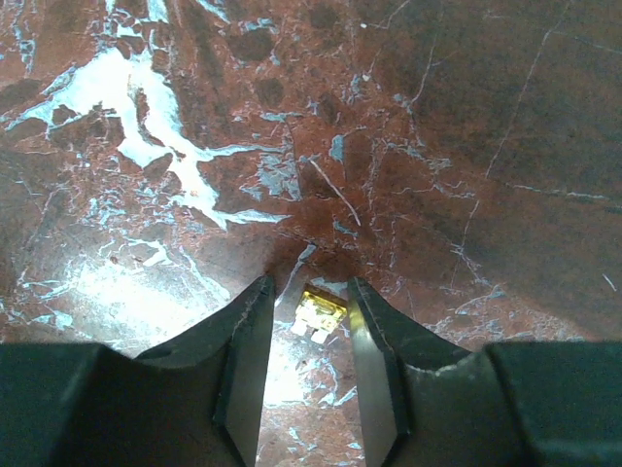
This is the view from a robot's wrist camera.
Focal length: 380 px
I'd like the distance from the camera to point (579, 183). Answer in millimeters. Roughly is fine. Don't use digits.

one hundred thirty-nine millimetres

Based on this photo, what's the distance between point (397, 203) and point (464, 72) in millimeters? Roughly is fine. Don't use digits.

forty-nine millimetres

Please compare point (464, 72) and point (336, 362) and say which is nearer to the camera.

point (464, 72)

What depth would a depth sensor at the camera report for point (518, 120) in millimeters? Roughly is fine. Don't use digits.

one hundred thirty-two millimetres

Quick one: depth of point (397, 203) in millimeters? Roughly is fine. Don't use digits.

one hundred forty-two millimetres

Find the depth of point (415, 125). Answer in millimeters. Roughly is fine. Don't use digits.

one hundred thirty-three millimetres

